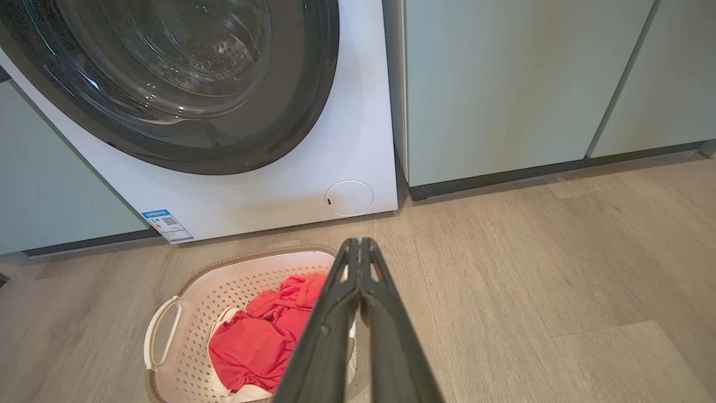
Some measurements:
<question>Less than 100 centimetres between the lens and the basket? Reply YES or NO. If something is missing from the image, reply "n/a".</question>
<answer>YES</answer>
<question>In this picture, how far from the camera is point (106, 368)? Round it.</question>
<answer>The distance between the lens and point (106, 368) is 53 centimetres.</answer>
<question>In terms of depth, which comes first from the camera: point (65, 109) or point (570, 209)?</question>
<answer>Between point (65, 109) and point (570, 209), the lens is nearest to point (65, 109).</answer>
